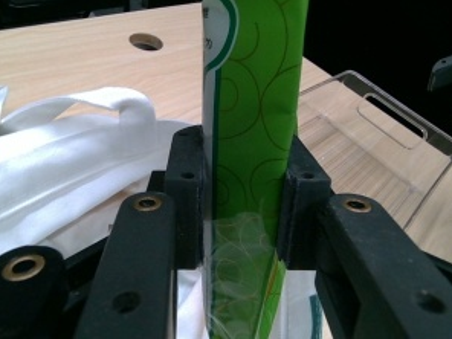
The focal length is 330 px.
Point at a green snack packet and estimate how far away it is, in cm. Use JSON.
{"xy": [254, 3], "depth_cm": 7.0}
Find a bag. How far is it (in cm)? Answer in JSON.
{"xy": [9, 187], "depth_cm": 19.4}
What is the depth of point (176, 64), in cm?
46.6
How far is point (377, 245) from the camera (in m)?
0.063
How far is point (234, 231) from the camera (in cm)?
9.0
